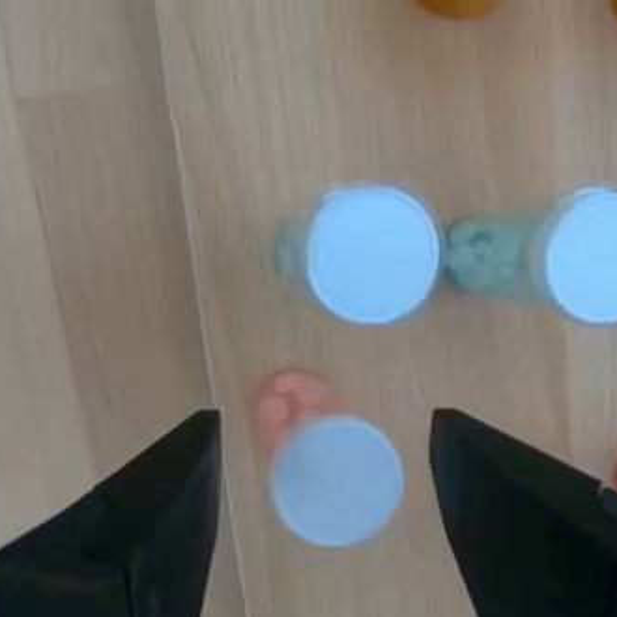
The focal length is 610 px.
Which way should you move, and how far in each direction, so you point directly at the white cap at [335, 470]? It needs 0.002 metres to the right and 0.009 metres down.
